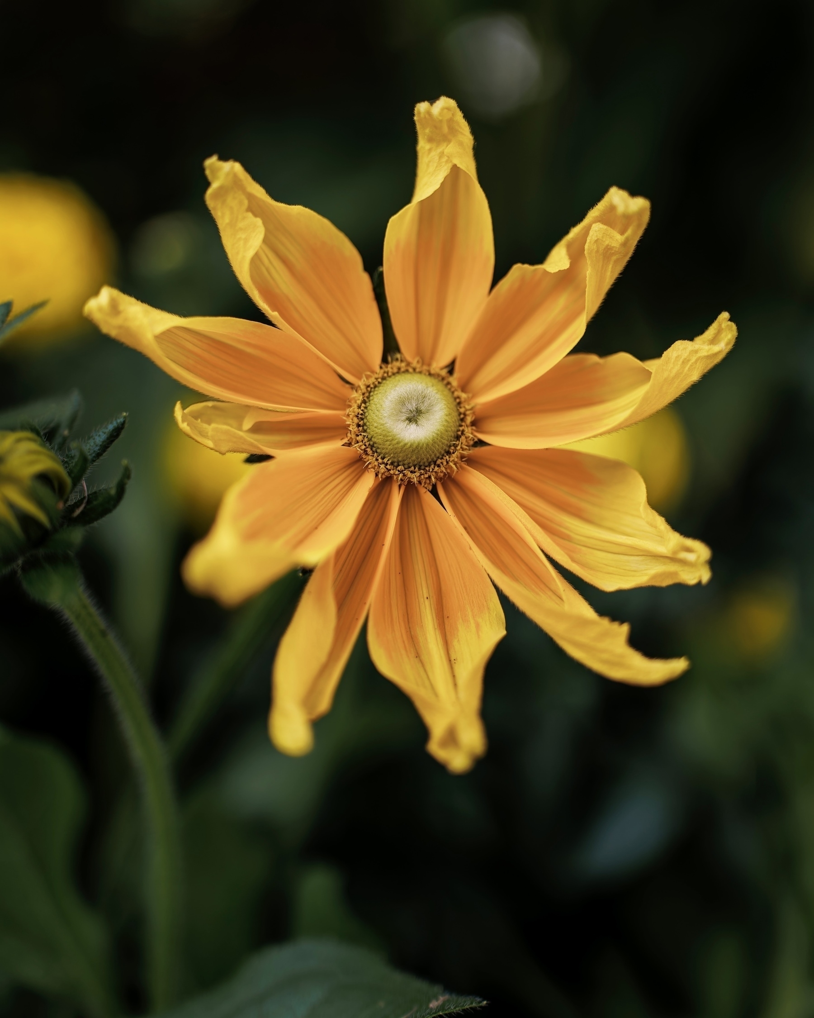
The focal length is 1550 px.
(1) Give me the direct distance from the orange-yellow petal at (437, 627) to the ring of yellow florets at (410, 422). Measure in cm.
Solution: Looks like 3.4cm.
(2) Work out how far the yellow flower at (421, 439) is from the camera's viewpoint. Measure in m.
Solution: It's 0.251m away.
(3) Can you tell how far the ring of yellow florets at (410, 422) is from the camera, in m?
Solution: The ring of yellow florets at (410, 422) sits about 0.251m away.
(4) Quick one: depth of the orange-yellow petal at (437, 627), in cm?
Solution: It's 24.1cm away.
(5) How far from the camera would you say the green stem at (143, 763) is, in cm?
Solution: Around 25.3cm.
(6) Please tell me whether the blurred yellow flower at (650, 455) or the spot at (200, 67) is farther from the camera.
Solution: The spot at (200, 67).
